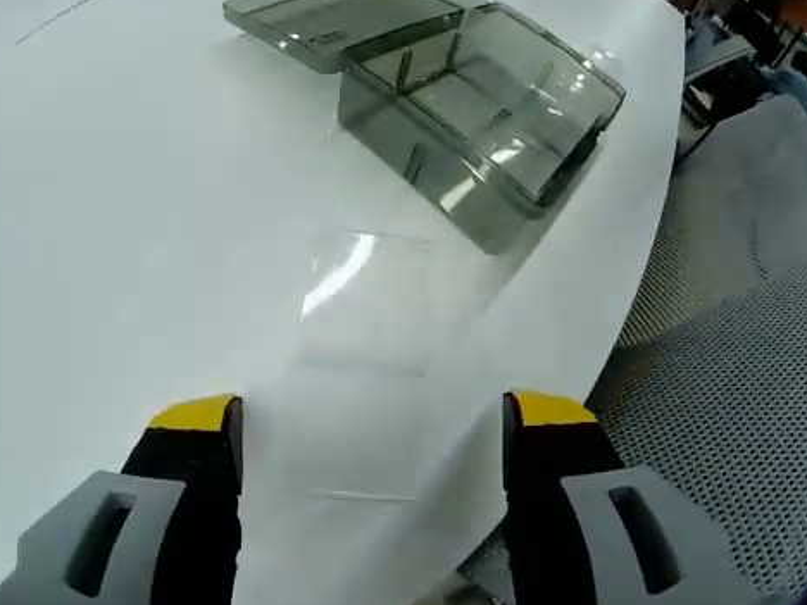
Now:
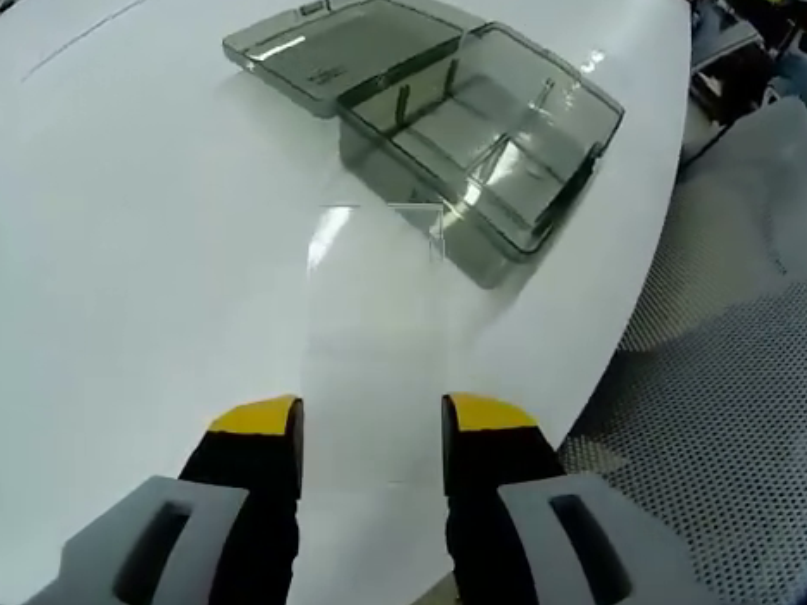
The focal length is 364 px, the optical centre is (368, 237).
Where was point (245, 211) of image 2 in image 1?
[237, 165]
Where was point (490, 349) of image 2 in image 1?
[495, 318]
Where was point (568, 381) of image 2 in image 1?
[575, 357]
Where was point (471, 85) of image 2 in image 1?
[472, 63]
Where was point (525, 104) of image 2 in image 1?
[525, 84]
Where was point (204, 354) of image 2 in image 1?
[182, 313]
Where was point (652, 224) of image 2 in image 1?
[651, 209]
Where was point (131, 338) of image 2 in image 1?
[105, 295]
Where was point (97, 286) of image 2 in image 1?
[73, 240]
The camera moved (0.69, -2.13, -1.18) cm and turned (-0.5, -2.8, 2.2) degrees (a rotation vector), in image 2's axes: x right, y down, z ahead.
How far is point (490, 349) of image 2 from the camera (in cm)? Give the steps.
In image 1: (495, 318)
Lens distortion: too large to triangulate
Depth by eye ~ 16.3 cm
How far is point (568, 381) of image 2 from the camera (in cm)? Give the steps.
In image 1: (575, 357)
Lens distortion: too large to triangulate
Depth by eye ~ 15.7 cm
